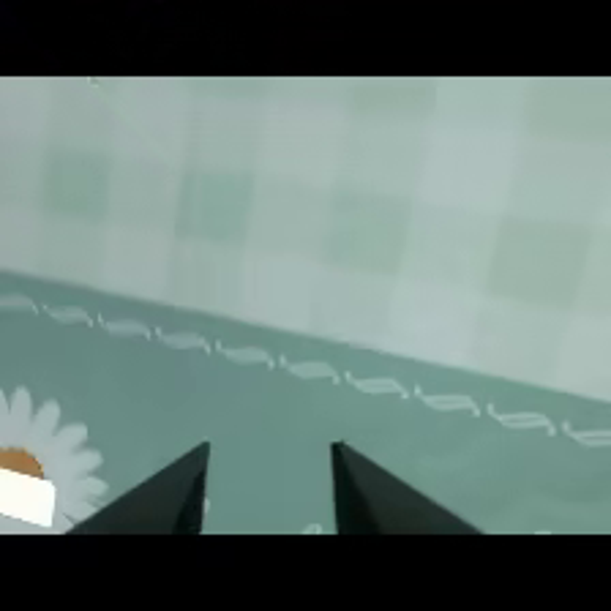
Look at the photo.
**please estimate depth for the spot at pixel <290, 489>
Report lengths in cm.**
34.1 cm

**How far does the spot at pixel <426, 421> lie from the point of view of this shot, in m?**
0.315 m

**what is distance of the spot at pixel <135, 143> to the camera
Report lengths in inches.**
13.1 in

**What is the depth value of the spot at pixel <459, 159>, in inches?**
11.5 in

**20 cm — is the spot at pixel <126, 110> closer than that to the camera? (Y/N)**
N

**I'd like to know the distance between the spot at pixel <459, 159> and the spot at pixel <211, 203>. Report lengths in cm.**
12.4 cm

